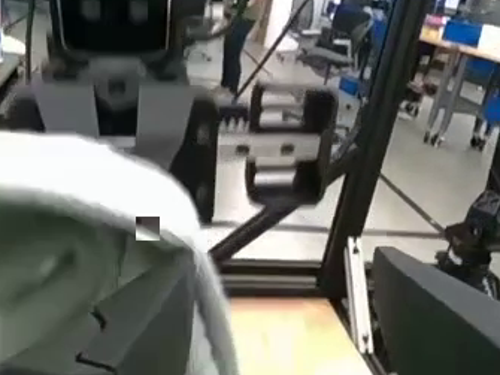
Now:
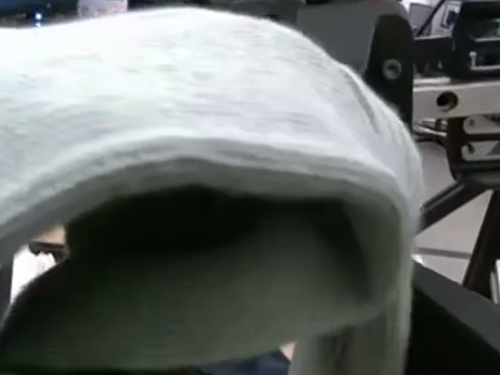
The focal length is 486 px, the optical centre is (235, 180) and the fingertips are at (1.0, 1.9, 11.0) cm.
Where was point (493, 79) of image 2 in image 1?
[275, 134]
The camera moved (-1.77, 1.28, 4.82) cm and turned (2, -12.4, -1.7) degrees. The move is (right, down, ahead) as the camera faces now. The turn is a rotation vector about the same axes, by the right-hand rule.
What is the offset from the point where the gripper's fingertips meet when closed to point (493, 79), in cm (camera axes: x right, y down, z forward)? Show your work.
Match in image 1: (275, 134)
Lens distortion: small
Corrected for the turn = (275, 134) rotated by (-2, 12.4, 1.7) degrees = (385, 152)
Shift in x = 385 - 493 = -108 px
Pixels from centre = 385 - 235 = 150 px
Depth = (focal length · move right - pixels from centre · move ahead) / shift = (486 · (-1.77) - 150 · 4.82) / (-108) = (-860.22 - 723) / (-108) = -1583.22 / (-108) = 14.7 cm
Right of the camera = (x - centre x) · depth / focal length = (493 - 235) · 14.7 / 486 = 7.8 cm
Down from the camera = (y - centre y) · depth / focal length = (79 - 180) · 14.7 / 486 = -3.1 cm
From the fingertips = (right, down, depth) - fingertips = (7.8, -3.1, 14.7) - (1.0, 1.9, 11.0) = (6.8, -5.0, 3.7) cm
Would closing now pinch that exact spot? no
